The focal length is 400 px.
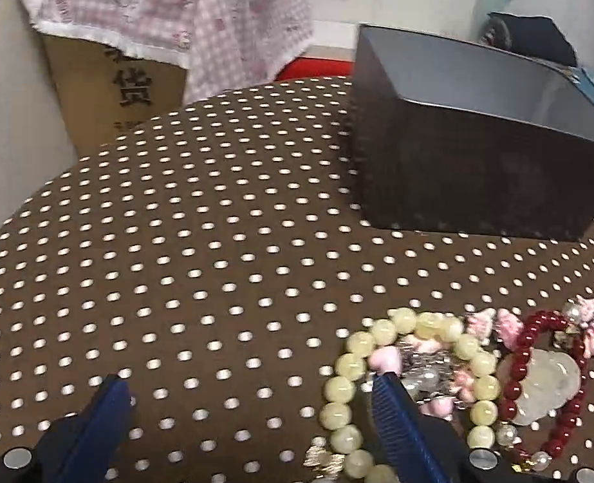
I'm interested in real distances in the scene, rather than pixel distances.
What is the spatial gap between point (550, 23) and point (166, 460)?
1.613 metres

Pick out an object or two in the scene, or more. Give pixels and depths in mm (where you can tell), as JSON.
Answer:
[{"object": "pale yellow bead bracelet", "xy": [344, 412]}, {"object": "brown polka-dotted desk", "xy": [222, 264], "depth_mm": 169}]

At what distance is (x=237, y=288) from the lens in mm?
160

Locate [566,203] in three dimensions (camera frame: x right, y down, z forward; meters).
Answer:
(0.141, -0.023, 0.173)

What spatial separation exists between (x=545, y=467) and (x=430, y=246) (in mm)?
114

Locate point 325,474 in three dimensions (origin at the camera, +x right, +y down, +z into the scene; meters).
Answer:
(0.011, 0.075, 0.113)

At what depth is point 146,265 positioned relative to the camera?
0.537 feet

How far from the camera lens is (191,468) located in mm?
111

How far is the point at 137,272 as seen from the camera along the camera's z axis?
161 mm

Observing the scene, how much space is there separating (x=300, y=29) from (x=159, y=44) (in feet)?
1.995

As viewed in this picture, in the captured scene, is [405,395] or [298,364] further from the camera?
[298,364]

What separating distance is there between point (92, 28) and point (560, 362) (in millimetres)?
891

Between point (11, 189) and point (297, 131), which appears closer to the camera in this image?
point (297, 131)

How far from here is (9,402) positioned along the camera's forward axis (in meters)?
0.115

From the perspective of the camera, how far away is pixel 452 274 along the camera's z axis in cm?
17.3

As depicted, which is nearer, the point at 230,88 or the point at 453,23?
the point at 230,88

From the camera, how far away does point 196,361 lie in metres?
0.137

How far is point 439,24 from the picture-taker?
4.249ft
